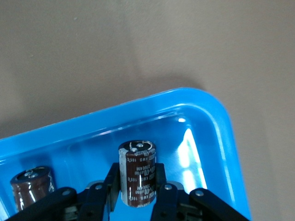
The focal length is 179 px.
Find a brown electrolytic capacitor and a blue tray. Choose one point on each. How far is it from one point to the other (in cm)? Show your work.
Brown electrolytic capacitor: pixel (137, 172), depth ≈ 13.3 cm
Blue tray: pixel (217, 108), depth ≈ 12.7 cm
Difference across the image ≈ 7.5 cm
Depth difference = 13.3 − 12.7 = 0.6 cm
Total distance = √(difference across the image² + depth difference²) = √(7.5² + 0.6²) = 7.5 cm
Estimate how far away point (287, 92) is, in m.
0.161
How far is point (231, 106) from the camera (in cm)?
16.3
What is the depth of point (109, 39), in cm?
15.3
